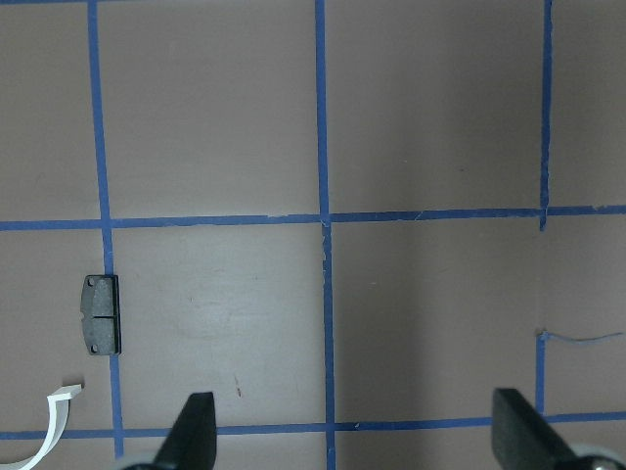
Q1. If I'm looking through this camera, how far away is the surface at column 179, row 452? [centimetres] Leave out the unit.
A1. 11.1

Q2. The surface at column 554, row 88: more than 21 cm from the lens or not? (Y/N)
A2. Y

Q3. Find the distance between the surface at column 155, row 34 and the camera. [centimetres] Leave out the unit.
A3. 47.8

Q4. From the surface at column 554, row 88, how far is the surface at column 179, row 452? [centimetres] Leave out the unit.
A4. 52.3

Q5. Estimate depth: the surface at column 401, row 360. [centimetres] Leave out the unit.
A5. 51.2

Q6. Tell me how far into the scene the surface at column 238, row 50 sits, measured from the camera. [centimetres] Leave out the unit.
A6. 48.1

